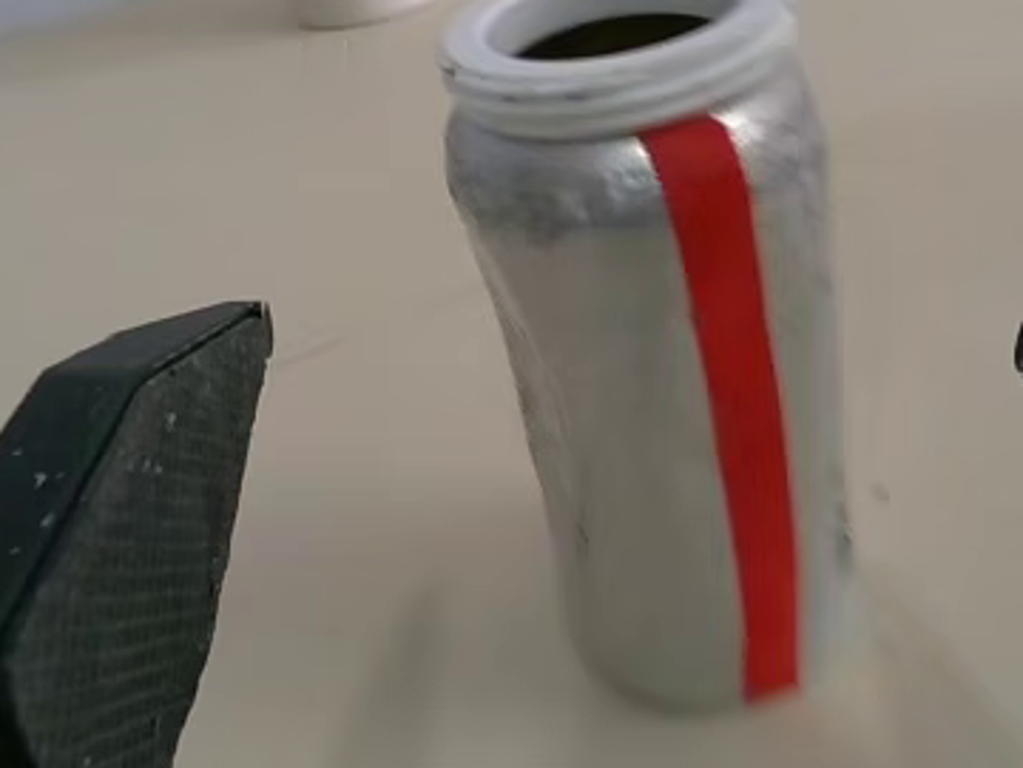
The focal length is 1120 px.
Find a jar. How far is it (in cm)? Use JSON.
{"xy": [657, 359], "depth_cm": 14.4}
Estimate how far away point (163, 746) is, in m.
0.08
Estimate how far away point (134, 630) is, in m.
0.07
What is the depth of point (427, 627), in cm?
19.9
